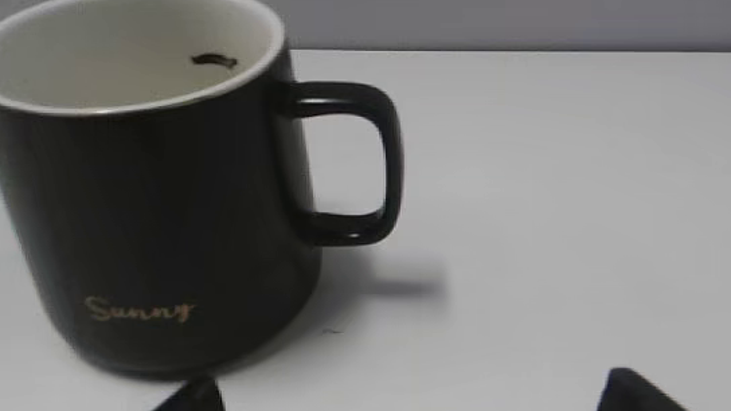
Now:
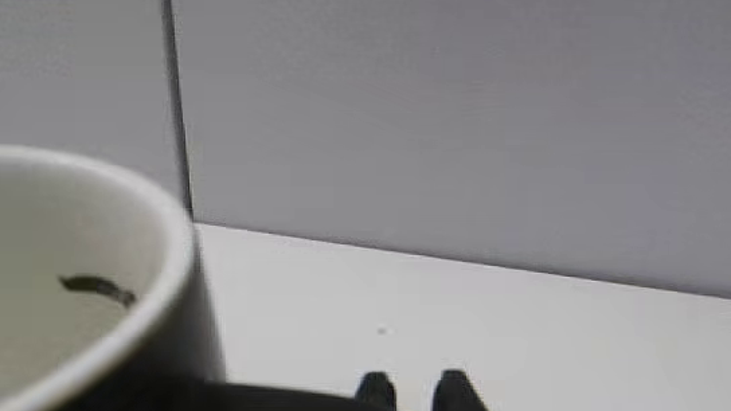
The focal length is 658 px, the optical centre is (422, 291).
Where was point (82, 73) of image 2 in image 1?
out of view
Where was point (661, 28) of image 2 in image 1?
out of view
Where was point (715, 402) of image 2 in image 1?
[527, 113]
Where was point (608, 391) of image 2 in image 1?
[467, 117]
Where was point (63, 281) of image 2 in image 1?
[192, 58]
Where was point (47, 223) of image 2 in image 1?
[181, 29]
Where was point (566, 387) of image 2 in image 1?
[443, 118]
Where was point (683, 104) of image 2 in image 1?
out of view
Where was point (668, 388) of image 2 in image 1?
[501, 111]
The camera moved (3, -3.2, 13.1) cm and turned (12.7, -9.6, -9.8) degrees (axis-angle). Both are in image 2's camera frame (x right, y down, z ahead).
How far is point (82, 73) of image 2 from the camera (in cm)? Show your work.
In image 1: out of view, so can't triangulate
Depth by eye ≈ 25.8 cm
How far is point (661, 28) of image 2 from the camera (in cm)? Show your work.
In image 1: out of view, so can't triangulate
Depth by eye ≈ 21.4 cm
